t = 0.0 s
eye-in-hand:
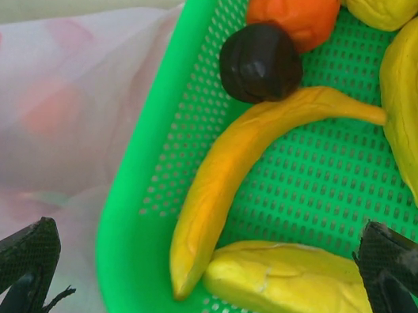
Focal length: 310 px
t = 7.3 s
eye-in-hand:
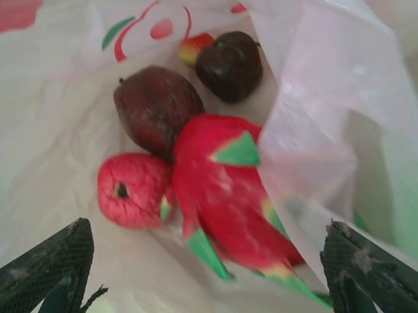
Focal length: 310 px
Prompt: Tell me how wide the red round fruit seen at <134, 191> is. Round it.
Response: 5 cm.

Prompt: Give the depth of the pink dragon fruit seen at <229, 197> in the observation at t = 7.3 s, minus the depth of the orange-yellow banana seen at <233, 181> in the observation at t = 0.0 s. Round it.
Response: -4 cm.

